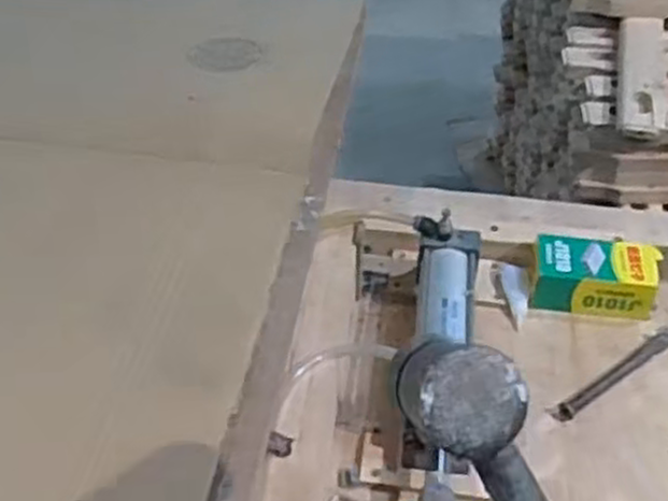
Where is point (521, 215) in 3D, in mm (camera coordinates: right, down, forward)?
(220, -41, 982)

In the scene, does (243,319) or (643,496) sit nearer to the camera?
(243,319)

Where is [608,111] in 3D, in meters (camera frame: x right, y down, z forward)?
(0.396, -0.201, 1.205)

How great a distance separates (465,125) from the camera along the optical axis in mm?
2201

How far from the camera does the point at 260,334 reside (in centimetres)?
63.8

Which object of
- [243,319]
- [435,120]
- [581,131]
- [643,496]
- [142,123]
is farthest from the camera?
[435,120]

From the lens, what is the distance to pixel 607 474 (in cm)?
73.5

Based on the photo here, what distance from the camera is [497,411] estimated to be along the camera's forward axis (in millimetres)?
340

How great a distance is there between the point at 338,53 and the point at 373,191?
0.191 metres

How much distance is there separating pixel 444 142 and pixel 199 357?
166.6 cm

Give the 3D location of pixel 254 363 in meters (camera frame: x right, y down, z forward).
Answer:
(-0.059, 0.084, 0.620)

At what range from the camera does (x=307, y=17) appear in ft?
3.075

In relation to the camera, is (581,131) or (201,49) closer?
(201,49)

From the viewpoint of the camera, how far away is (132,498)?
0.538m

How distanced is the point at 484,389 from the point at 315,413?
359 millimetres

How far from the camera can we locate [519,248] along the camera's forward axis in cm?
88.9

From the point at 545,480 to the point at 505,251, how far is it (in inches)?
10.05

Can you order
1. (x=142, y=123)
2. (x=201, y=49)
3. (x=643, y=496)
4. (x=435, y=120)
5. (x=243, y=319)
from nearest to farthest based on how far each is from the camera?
(x=243, y=319), (x=643, y=496), (x=142, y=123), (x=201, y=49), (x=435, y=120)

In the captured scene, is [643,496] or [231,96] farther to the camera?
[231,96]

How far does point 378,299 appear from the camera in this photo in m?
0.878

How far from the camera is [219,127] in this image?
2.606ft

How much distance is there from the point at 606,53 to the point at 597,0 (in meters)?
0.094

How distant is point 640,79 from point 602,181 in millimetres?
161
